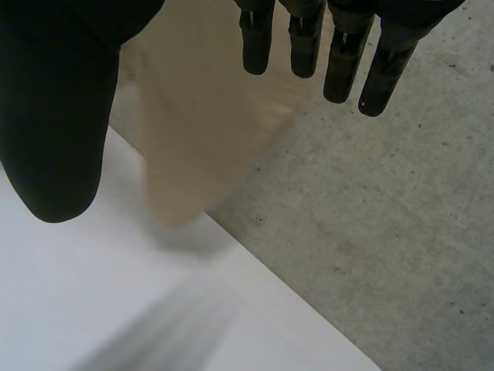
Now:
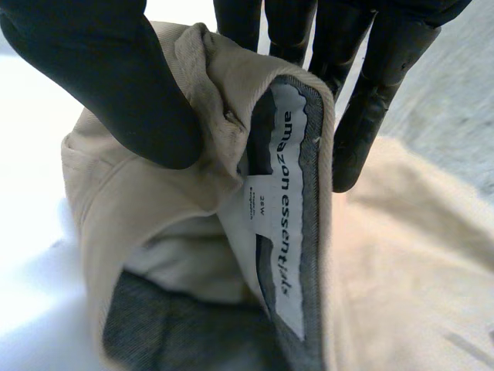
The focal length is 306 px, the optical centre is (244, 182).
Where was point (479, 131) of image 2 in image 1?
[252, 175]
